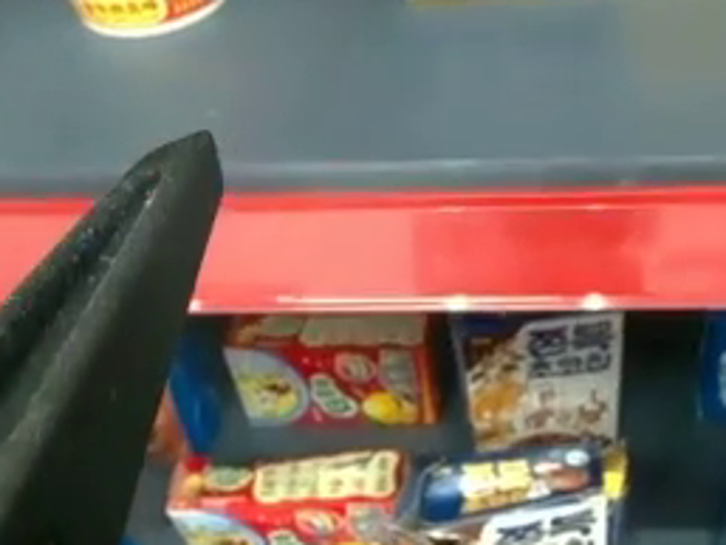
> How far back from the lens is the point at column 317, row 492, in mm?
Approximately 556 mm.
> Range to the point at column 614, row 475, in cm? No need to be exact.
Maybe 46 cm.
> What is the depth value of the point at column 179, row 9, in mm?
About 353 mm from the camera.
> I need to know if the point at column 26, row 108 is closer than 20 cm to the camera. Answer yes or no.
No.
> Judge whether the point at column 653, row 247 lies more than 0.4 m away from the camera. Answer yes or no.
No.
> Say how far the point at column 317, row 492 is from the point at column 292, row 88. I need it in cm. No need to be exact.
Around 30 cm, point to point.
